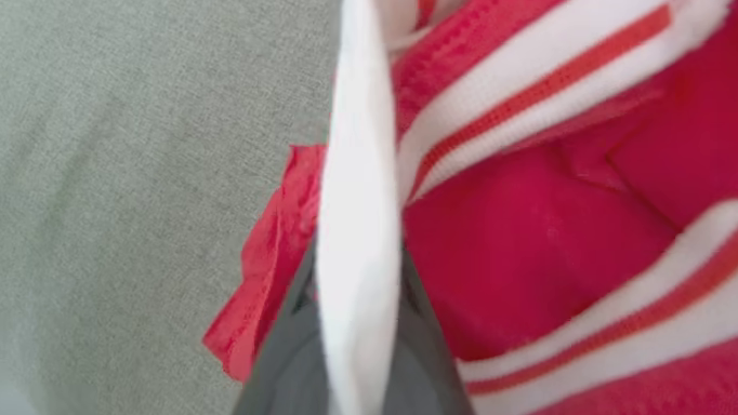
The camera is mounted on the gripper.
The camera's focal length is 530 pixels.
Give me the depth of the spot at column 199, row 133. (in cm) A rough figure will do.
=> 25 cm.
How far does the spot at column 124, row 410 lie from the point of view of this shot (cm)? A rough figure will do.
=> 25 cm.
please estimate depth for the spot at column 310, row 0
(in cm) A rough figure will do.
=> 24 cm.
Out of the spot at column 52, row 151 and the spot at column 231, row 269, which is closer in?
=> The spot at column 231, row 269.
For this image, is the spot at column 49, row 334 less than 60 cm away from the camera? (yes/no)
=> Yes.
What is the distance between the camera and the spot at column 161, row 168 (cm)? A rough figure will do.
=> 25 cm.
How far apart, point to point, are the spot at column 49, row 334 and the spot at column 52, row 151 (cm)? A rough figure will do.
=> 10 cm.
